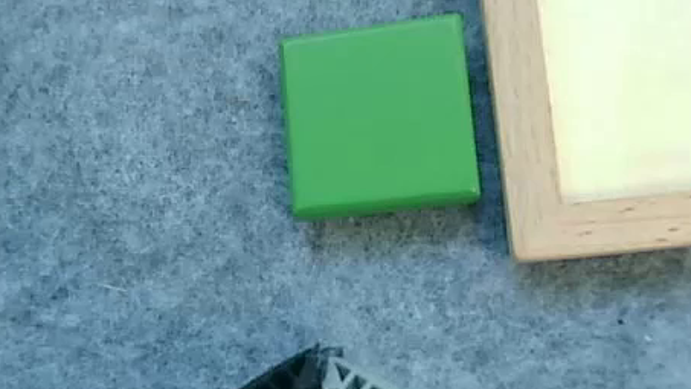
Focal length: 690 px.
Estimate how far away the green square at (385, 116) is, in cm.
12.2
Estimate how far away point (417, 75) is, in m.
0.123
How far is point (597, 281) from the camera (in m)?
0.126
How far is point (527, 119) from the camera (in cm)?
12.1
